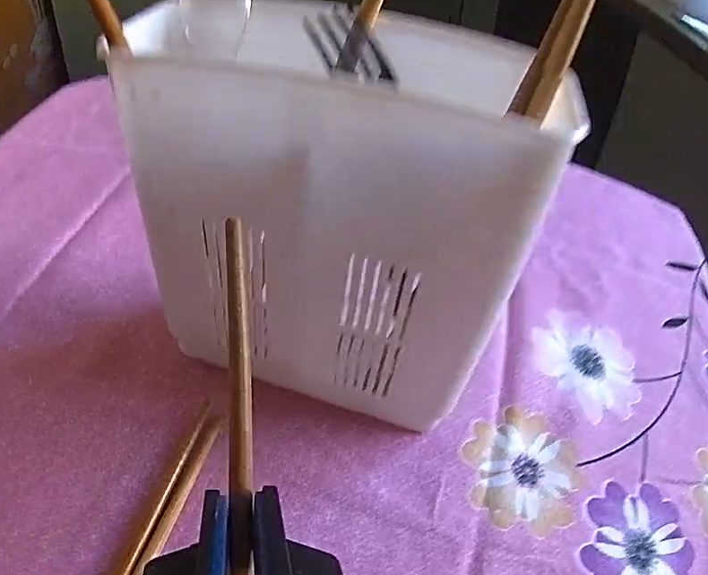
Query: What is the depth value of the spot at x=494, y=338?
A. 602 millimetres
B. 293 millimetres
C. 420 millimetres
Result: B
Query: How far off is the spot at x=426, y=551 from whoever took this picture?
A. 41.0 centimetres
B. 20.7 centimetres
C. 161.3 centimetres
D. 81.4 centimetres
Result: B
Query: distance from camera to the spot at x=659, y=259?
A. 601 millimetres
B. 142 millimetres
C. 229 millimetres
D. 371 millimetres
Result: D
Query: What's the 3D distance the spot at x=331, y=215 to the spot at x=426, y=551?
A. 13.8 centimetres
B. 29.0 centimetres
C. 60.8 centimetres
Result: A
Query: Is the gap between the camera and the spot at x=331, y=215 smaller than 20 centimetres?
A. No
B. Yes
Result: B
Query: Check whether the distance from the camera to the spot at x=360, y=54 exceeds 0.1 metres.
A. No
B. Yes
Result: B
